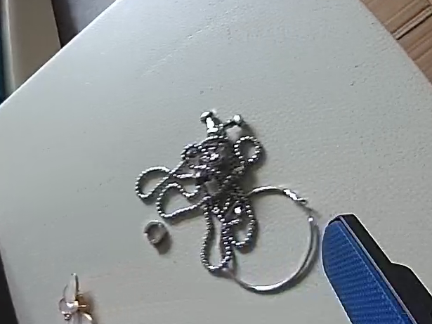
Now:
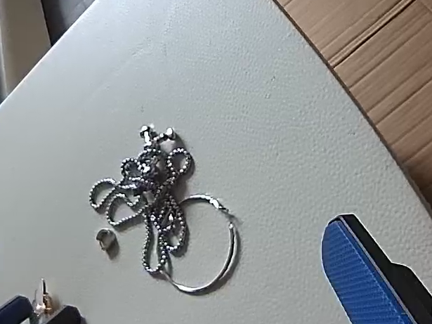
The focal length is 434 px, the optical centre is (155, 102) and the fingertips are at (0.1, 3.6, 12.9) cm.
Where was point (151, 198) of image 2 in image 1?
[214, 188]
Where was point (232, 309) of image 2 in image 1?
[308, 311]
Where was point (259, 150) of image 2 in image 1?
[342, 141]
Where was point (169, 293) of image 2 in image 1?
[232, 292]
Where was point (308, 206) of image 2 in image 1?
[397, 199]
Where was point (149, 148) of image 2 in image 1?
[215, 135]
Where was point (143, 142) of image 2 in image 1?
[206, 128]
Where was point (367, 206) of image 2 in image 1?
out of view
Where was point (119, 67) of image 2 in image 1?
[171, 49]
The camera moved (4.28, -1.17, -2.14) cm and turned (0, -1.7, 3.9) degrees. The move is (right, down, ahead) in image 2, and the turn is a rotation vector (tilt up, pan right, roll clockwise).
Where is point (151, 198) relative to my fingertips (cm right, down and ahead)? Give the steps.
In image 1: (214, 188)
Lens distortion: small
With the camera's turn undone = (214, 188) rotated by (0, 1.7, -3.9) degrees = (233, 184)
Disparity in x = 233 - 151 = 82 px
Pixels from centre = 233 - 155 = 78 px
Depth = (focal length * move right - pixels from centre * move ahead) / disparity = (434 * 4.28 - 78 * (-2.14)) / 82 = (1857.52 - (-166.92)) / 82 = 2024.44 / 82 = 24.7 cm
Right of the camera = (x - centre x) * depth / focal length = (151 - 155) * 24.7 / 434 = -0.2 cm
Down from the camera = (y - centre y) * depth / focal length = (198 - 102) * 24.7 / 434 = 5.5 cm
From the fingertips = (right, down, depth) - fingertips = (-0.2, 5.5, 24.7) - (0.1, 3.6, 12.9) = (-0.3, 1.9, 11.8) cm
Is that point where the fingertips would close? no
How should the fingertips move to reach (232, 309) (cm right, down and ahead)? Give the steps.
In image 1: (308, 311)
Lens distortion: too large to triangulate
Estimated depth ~ 18.8 cm
Right of the camera ~ 3.7 cm
Down from the camera ~ 9.9 cm
From the fingertips = (right, down, depth) - fingertips = (3.7, 9.9, 18.8) - (0.1, 3.6, 12.9) = (3.6, 6.3, 5.9) cm
Is that point where the fingertips would close? no
